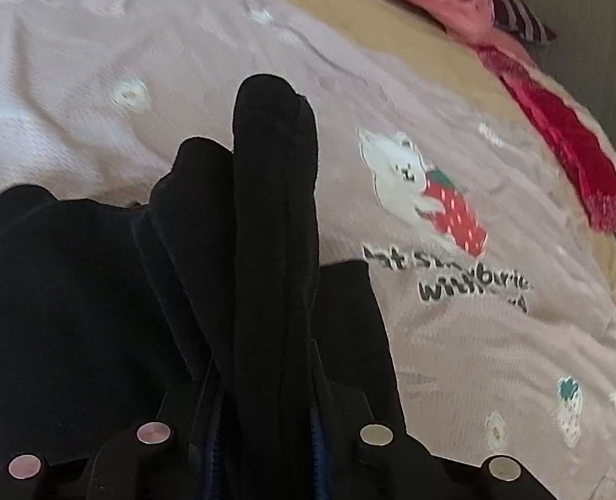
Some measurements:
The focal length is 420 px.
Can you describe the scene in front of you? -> My gripper is at a folded piece of black fabric, which rests on a pale pinkish sheet or blanket printed with small flowers and a white cartoon animal holding a strawberry. Some red and pink fabric lies at the upper right, with a striped item behind it.
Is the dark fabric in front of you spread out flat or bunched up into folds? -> Bunched up into folds
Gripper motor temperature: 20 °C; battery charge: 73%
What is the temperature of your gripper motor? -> 20 °C
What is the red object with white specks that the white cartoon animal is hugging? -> A strawberry
Does the spot seen at 570,138 appear closer to the camera than the spot at pixel 447,338 in this picture? -> No.
